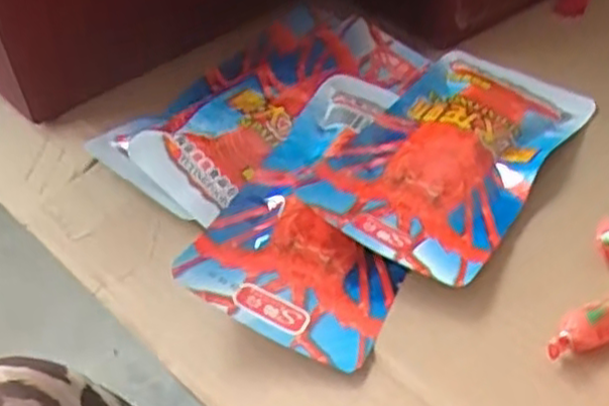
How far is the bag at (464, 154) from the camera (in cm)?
41.9
